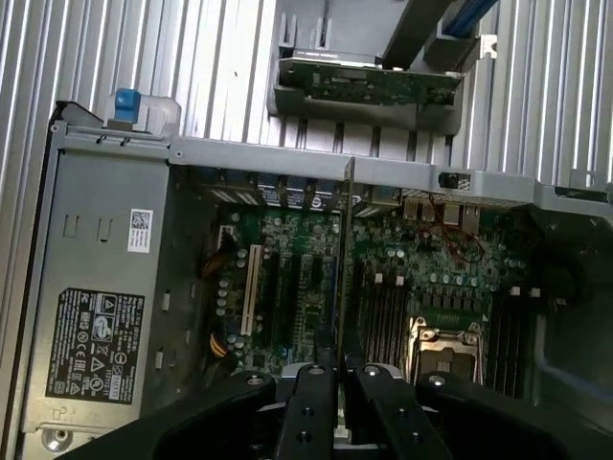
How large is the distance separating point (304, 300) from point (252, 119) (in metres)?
0.196

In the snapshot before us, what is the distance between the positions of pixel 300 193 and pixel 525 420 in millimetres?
207

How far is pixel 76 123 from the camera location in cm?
23.3

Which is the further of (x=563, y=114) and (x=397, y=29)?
(x=563, y=114)

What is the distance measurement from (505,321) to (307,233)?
217mm

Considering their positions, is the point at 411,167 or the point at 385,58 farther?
the point at 385,58

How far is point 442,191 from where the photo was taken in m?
0.229

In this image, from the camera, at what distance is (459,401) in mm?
94

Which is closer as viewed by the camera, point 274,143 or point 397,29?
point 397,29

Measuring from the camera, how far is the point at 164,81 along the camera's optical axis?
0.394m

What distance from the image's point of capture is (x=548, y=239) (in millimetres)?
370

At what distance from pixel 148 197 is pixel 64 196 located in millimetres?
49

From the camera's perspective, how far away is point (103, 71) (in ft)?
1.287

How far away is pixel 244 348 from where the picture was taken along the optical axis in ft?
1.207

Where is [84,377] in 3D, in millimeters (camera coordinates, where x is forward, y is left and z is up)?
(218, 129, -83)

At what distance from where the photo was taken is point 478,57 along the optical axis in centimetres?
28.1

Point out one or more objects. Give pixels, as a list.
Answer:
- ram (344, 268)

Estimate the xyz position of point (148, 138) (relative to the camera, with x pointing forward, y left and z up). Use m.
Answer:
(0.225, 0.094, 0.057)
